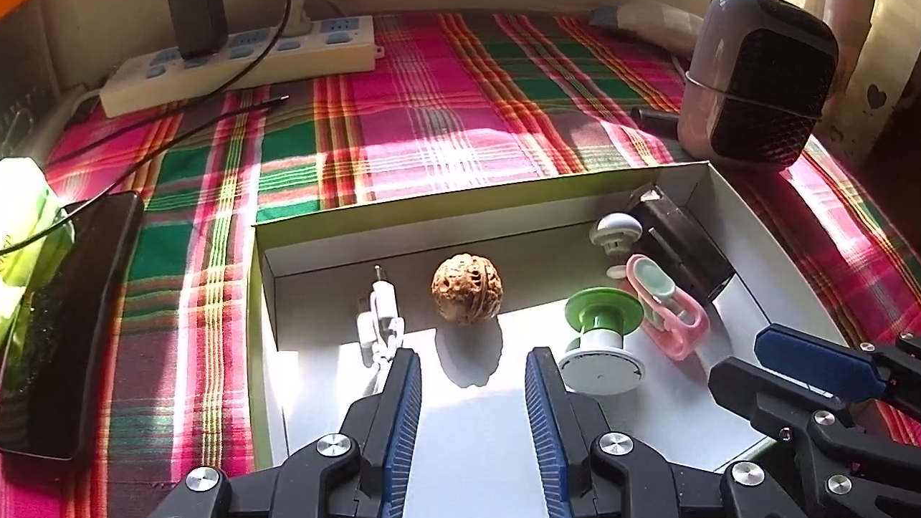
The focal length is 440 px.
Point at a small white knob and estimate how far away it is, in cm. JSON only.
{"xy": [618, 234], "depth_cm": 20.2}
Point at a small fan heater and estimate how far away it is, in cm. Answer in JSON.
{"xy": [760, 80], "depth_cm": 22.9}
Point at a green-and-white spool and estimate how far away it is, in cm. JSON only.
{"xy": [602, 338], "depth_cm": 15.6}
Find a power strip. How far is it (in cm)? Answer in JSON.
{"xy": [236, 62], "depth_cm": 29.6}
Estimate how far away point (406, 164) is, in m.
0.25
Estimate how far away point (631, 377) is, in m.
0.15
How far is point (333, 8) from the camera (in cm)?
39.9
